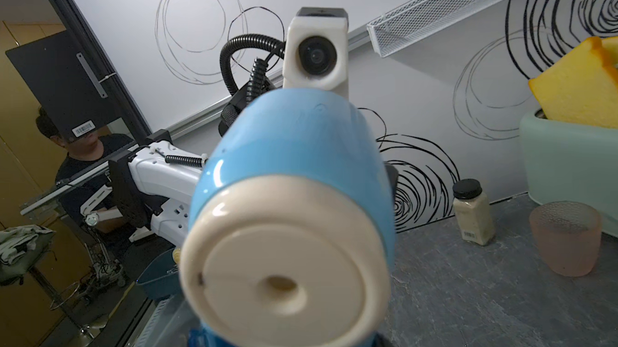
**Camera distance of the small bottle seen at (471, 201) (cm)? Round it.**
Roughly 52cm from the viewpoint.

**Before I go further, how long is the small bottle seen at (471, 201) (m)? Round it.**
close to 0.11m

